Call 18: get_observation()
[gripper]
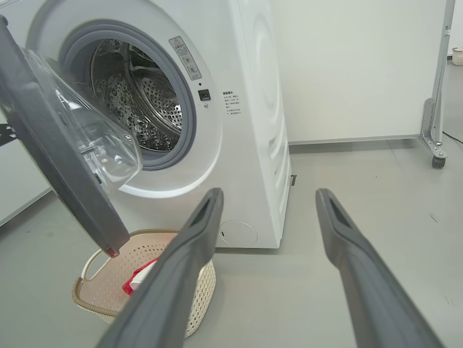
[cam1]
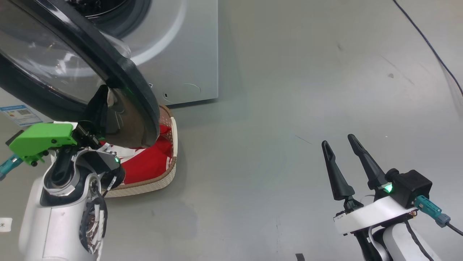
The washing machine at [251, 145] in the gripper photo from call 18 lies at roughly 490 mm from the camera.
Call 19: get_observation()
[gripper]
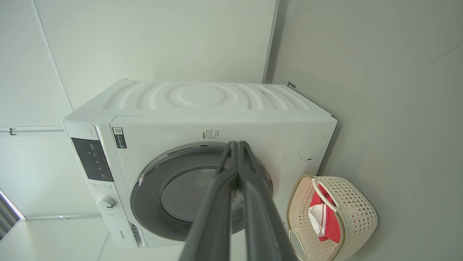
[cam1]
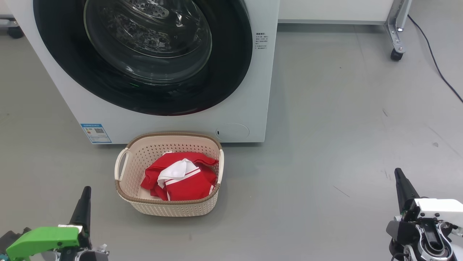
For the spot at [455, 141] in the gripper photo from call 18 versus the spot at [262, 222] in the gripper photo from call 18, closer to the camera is the spot at [262, 222] in the gripper photo from call 18.
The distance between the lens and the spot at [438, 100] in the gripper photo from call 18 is 802 mm.
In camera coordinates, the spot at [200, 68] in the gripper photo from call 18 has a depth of 455 mm.
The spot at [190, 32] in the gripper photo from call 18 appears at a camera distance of 414 mm.
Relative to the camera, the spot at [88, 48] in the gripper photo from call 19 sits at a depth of 799 mm.
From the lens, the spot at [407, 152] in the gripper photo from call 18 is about 910 mm away.
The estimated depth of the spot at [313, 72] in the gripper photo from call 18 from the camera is 894 mm.
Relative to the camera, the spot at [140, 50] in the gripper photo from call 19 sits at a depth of 838 mm.
